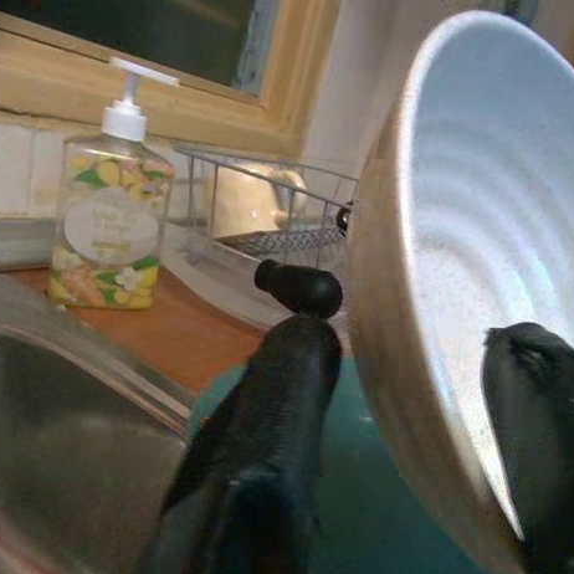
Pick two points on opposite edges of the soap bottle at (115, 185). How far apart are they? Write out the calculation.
True size ≈ 18.1 cm
Edge pixels: (102, 307), (130, 63)
Size in the image = √((130 - 102)² + (307 - 63)²) = 246 px
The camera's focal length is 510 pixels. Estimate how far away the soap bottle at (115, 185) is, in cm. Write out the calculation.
Depth = focal length × true size / size in the image = 510 × 18.1 / 246 = 37.5 cm
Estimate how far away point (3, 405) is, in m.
0.324
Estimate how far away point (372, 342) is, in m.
0.091
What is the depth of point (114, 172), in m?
0.361
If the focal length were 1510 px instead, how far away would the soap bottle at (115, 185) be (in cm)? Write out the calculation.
Depth = focal length × true size / size in the image = 1510 × 18.1 / 246 = 111.1 cm
